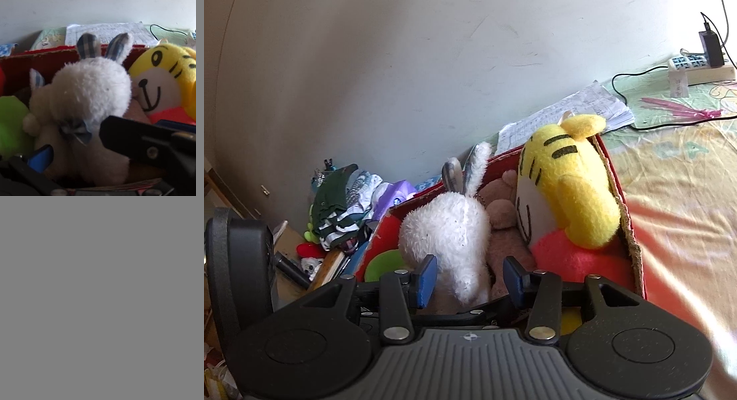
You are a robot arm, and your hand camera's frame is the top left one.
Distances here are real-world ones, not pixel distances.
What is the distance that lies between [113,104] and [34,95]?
0.113m

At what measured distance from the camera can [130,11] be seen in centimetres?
56.2

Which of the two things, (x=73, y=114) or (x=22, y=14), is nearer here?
(x=73, y=114)

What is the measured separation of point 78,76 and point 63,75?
1.6 centimetres

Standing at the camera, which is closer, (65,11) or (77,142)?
(77,142)

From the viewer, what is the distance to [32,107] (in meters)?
0.184

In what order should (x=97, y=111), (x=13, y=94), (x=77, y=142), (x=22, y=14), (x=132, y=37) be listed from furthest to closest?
(x=22, y=14)
(x=13, y=94)
(x=132, y=37)
(x=77, y=142)
(x=97, y=111)

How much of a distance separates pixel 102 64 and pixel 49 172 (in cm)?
12.1

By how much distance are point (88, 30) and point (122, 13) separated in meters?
0.162

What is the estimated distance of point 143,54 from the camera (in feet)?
0.663

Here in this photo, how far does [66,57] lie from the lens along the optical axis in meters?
0.236

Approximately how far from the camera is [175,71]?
158 millimetres

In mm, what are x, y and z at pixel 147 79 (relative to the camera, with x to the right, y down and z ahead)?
(58, -23, 182)

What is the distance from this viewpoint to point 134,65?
211 mm

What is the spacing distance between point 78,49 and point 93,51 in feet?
0.073

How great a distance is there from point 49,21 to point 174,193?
0.673 metres

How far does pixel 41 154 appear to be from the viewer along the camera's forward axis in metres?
0.113

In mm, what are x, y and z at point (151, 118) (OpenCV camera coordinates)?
(61, 23, 175)

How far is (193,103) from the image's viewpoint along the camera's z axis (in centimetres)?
14.8

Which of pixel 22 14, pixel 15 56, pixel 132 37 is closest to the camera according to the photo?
pixel 132 37

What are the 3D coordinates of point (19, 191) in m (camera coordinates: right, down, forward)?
(-0.035, 0.039, 0.054)

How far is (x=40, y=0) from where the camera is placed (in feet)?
1.671

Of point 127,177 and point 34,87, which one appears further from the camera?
point 34,87
